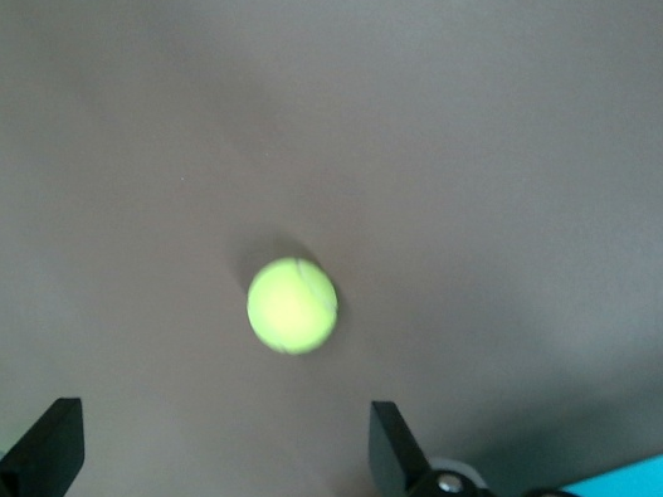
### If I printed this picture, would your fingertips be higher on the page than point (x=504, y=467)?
Yes.

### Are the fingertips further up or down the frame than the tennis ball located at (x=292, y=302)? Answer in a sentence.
The fingertips are further down in the frame.

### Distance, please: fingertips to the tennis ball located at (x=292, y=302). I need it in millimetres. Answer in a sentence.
The gap from the gripper tips to the tennis ball located at (x=292, y=302) is around 187 millimeters.

